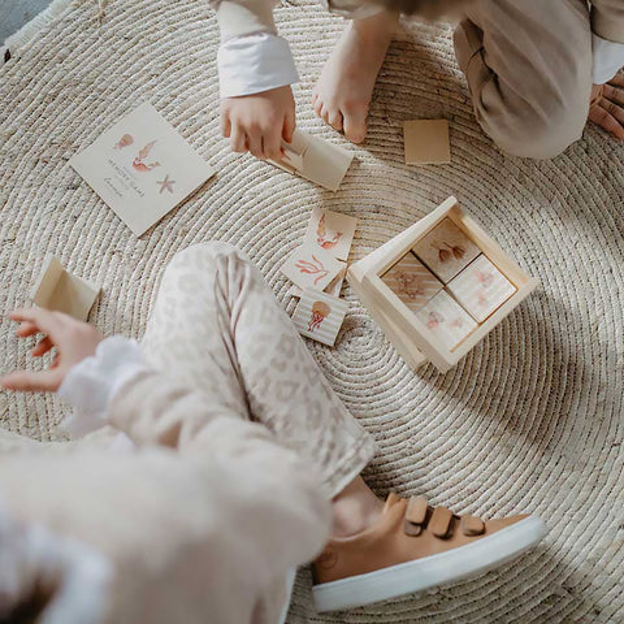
Operator: Can you tell how far pixel (446,459) is from the camera (cm)? Digits only.
Robot: 87.8
Operator: the depth at the bird illustration card at pixel (142,168) (cm)? Digits only.
Robot: 91.2
Operator: In this picture, how far from the camera is the wooden toy set at pixel (440,287) (cm)? Digits only.
Robot: 81.0
Operator: Would pixel (519,471) be more than 200 centimeters from the camera in this shot? Return a boolean.
Robot: false
Operator: Distance of pixel (316,104) from the lens (cm)? Digits only.
Robot: 91.3
